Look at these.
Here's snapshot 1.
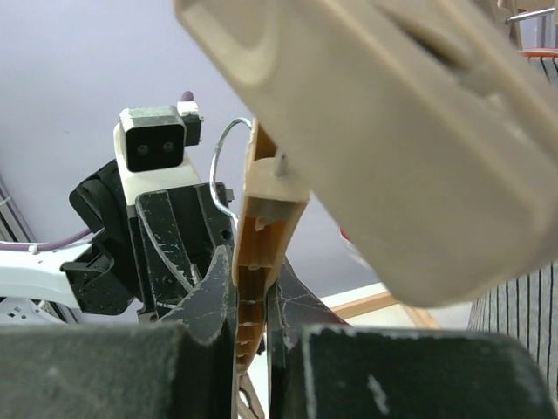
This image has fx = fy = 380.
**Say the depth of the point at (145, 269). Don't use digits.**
Twenty-seven centimetres

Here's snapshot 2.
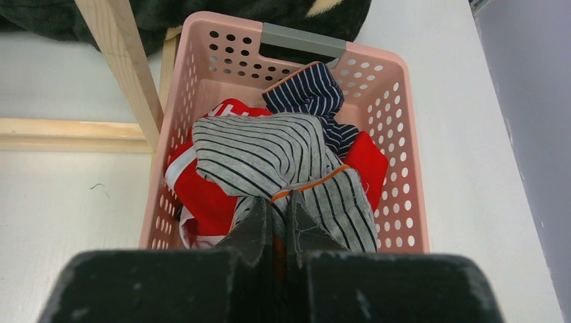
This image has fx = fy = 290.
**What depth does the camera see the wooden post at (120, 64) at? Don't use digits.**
Fifteen centimetres

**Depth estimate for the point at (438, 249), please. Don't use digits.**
Thirty-two centimetres

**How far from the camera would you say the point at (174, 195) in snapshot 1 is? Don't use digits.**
Twenty-six centimetres

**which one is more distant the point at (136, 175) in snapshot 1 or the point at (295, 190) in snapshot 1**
The point at (136, 175) in snapshot 1

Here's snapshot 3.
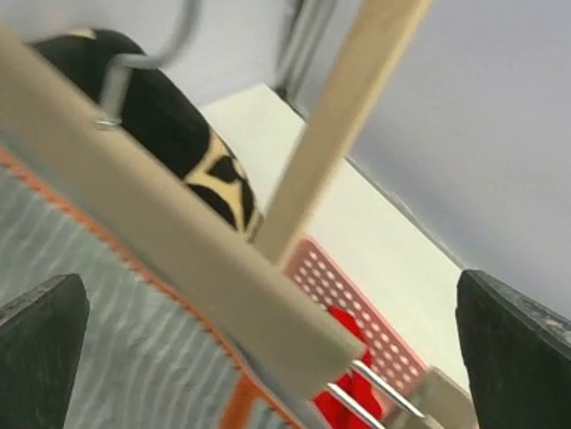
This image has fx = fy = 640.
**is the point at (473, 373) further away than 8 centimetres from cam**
Yes

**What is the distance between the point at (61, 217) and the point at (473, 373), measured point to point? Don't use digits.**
Fourteen centimetres

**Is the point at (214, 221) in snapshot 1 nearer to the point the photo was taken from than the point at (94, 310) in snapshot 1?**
Yes

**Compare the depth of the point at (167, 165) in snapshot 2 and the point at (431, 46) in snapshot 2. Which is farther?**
The point at (431, 46) in snapshot 2

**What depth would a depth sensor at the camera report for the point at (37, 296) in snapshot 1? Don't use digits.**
Thirty-nine centimetres

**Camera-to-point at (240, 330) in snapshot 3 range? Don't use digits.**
Nineteen centimetres

